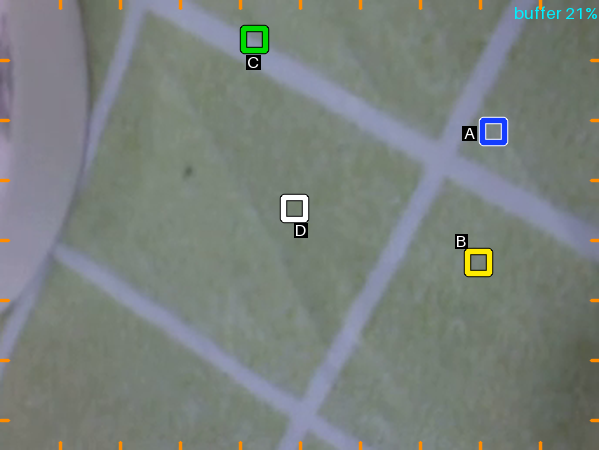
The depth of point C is 151 mm.
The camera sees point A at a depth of 140 mm.
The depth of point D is 151 mm.
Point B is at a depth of 142 mm.
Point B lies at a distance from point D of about 27 mm.
